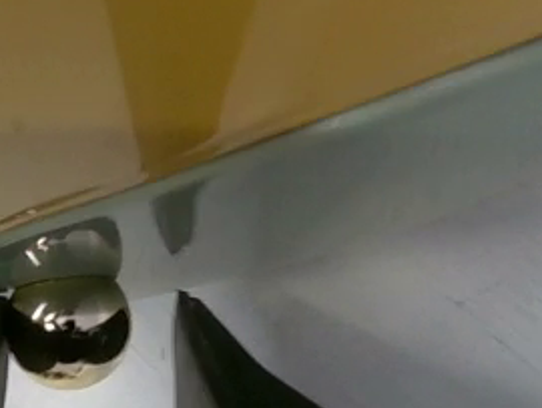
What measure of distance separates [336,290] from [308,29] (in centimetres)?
10.4

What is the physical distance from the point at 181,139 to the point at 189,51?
2.1 cm

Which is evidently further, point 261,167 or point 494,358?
point 494,358

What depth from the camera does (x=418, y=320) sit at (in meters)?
0.166

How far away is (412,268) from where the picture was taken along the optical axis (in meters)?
0.168

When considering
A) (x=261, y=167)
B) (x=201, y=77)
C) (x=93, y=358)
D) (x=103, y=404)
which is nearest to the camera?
(x=201, y=77)

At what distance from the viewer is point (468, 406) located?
0.523 ft

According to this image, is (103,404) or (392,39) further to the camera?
(103,404)

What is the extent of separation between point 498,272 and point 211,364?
0.244 ft

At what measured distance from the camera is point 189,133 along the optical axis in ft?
0.314

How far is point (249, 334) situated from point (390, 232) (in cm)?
4.1

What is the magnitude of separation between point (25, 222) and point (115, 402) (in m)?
0.105

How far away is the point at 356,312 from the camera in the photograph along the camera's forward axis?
0.173 metres

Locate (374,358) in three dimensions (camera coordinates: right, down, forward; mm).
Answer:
(21, 32, 170)

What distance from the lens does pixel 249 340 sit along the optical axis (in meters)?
0.185

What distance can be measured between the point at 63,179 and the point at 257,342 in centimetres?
9.5

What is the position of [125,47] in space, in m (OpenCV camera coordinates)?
(-0.014, -0.015, 0.074)

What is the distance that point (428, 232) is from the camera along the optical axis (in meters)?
0.167

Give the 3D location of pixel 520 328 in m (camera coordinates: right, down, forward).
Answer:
(0.046, 0.023, 0.157)

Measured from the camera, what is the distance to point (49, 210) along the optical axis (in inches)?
4.22

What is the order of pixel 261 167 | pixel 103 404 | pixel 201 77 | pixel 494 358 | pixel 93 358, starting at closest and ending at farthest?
1. pixel 201 77
2. pixel 261 167
3. pixel 93 358
4. pixel 494 358
5. pixel 103 404

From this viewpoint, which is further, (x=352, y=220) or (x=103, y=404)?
(x=103, y=404)

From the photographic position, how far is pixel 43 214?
108 mm
